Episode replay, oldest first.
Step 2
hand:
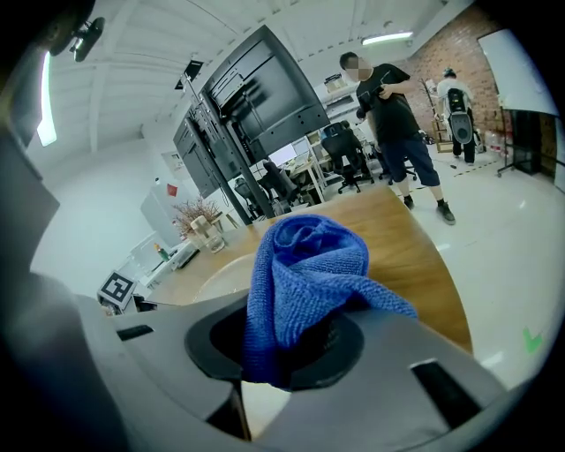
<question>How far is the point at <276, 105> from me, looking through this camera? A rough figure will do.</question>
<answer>52 centimetres</answer>
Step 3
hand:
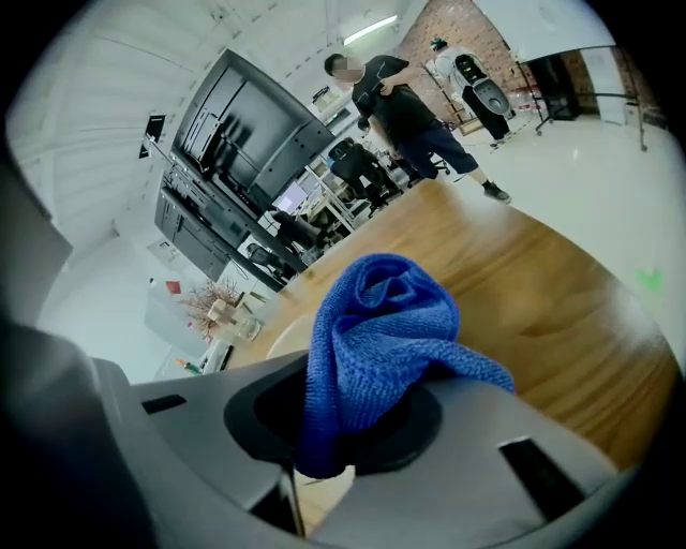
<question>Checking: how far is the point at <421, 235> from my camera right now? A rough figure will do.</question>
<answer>23 centimetres</answer>
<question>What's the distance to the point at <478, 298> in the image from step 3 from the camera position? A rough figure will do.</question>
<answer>12 centimetres</answer>
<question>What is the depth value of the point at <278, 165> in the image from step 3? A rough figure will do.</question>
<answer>54 centimetres</answer>
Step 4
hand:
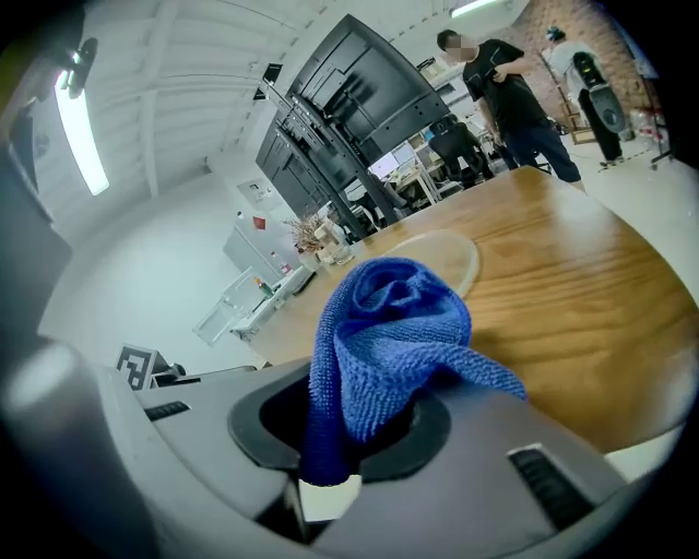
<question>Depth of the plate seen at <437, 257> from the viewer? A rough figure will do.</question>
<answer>26 centimetres</answer>
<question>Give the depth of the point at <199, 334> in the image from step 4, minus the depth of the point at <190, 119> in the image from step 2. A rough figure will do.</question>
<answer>48 centimetres</answer>
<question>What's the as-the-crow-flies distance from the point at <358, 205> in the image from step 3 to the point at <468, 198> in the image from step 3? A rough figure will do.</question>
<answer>299 centimetres</answer>
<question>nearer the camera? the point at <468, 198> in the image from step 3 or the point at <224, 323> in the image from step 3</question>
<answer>The point at <468, 198> in the image from step 3</answer>
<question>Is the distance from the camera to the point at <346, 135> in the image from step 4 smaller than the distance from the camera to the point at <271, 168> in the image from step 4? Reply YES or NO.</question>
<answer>YES</answer>
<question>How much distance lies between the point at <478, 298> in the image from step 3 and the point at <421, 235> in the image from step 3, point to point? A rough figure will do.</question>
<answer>14 centimetres</answer>
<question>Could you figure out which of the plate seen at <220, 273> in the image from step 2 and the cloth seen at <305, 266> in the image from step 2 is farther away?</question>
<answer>The plate</answer>
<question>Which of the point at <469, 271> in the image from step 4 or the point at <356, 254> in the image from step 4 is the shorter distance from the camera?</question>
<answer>The point at <469, 271> in the image from step 4</answer>
